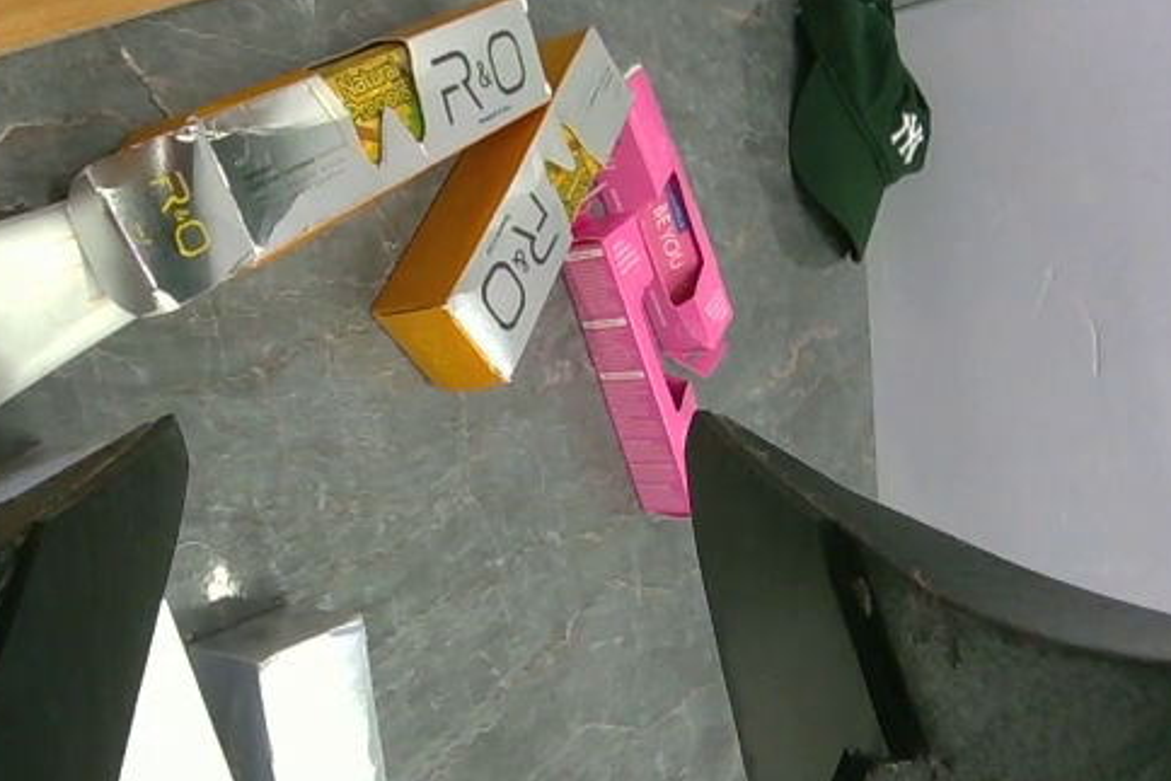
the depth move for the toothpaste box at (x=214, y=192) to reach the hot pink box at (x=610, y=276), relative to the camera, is farther
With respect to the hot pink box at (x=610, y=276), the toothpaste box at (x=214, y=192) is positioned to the left in the frame.
